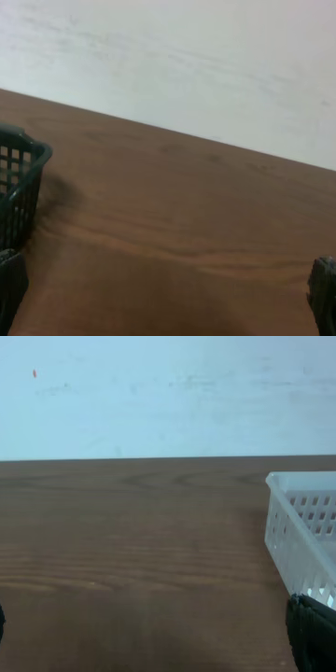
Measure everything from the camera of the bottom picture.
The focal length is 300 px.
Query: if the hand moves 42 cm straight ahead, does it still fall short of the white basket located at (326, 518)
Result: No
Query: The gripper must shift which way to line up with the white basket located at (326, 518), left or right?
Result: I'm going with right.
